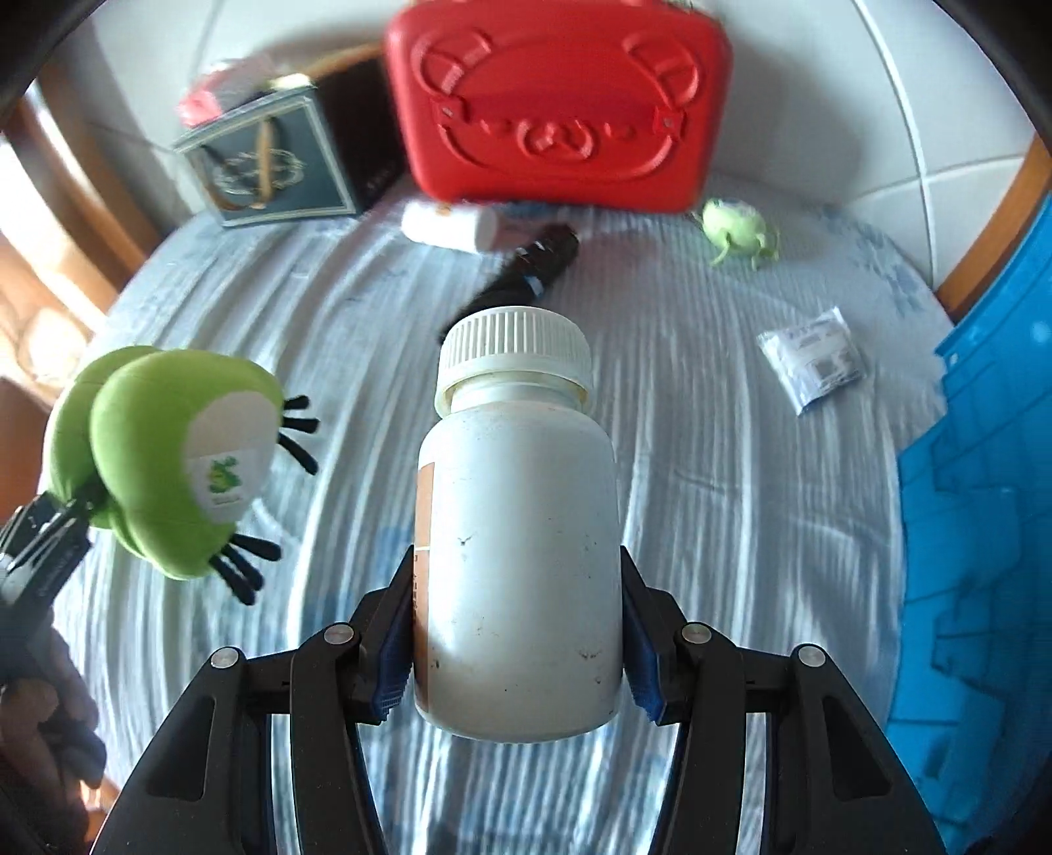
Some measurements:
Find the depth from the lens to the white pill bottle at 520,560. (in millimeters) 80
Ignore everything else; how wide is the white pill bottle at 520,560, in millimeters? 49
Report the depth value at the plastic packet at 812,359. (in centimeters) 27.0
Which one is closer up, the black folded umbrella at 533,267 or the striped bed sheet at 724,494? striped bed sheet
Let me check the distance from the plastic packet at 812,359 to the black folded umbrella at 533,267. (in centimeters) 24.8
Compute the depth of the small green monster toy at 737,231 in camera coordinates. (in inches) 11.8
